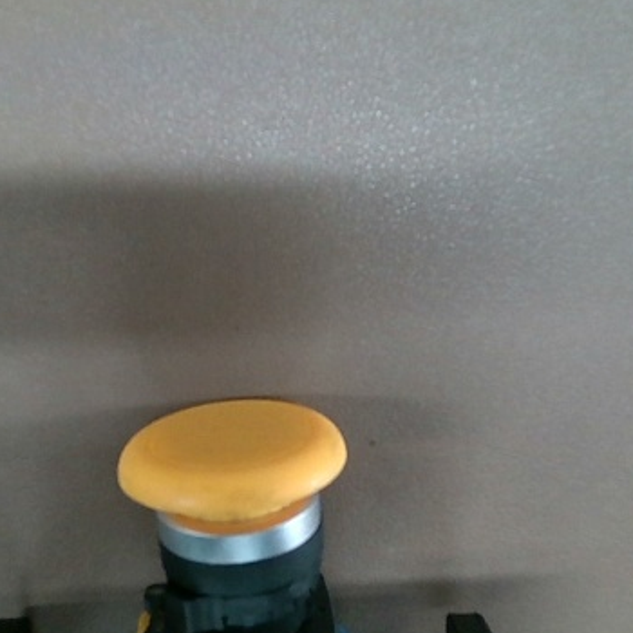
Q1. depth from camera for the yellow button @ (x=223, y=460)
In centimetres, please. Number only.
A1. 11.9

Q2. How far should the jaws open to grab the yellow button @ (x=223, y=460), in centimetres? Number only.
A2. 3.9

